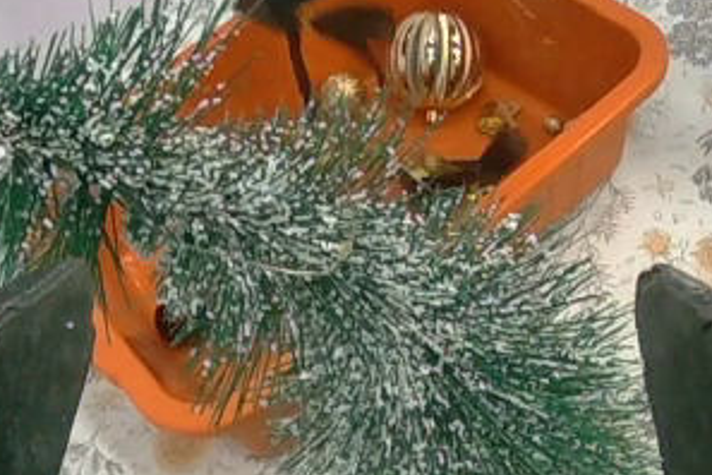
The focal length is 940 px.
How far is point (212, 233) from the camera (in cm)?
18.5
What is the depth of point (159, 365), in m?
0.54
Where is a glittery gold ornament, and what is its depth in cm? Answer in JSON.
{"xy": [432, 58], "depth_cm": 66.9}
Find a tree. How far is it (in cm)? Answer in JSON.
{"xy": [471, 466], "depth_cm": 24.2}
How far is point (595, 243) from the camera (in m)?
0.61
